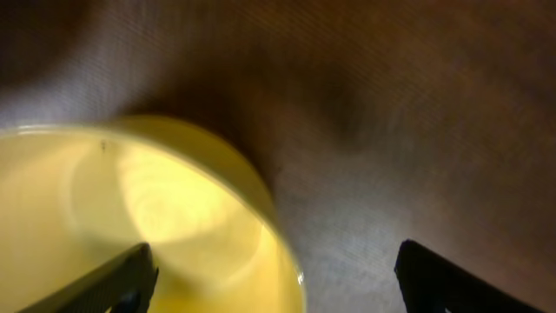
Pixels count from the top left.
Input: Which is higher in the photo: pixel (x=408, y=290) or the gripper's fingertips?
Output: the gripper's fingertips
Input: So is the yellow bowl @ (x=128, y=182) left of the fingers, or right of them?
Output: left
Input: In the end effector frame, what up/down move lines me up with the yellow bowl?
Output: 0.009 m up
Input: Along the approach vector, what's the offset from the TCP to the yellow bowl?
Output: 0.034 m
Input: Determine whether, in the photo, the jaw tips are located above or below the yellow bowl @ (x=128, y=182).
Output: below
